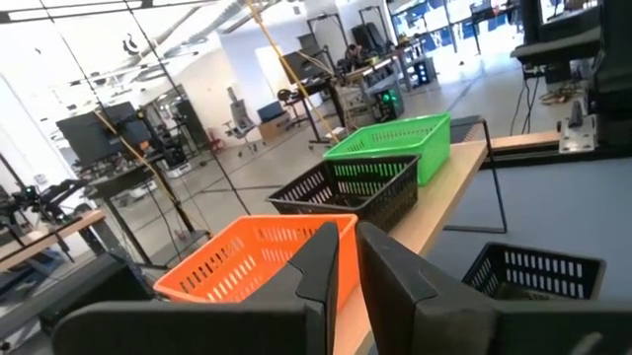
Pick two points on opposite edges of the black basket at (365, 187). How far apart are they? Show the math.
Physical size ~ 16.9 cm
Opposite edges: (274, 193), (417, 193)
Apparent size = 417 - 274 = 143 px
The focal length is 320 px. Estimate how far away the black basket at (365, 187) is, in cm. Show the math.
Distance from the camera = focal length * physical size / apparent size = 320 * 16.9 / 143 = 37.8 cm
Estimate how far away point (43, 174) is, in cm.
367.7
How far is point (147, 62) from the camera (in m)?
4.515
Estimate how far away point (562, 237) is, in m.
0.434
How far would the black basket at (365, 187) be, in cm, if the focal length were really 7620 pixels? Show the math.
Distance from the camera = focal length * physical size / apparent size = 7620 * 16.9 / 143 = 900.5 cm
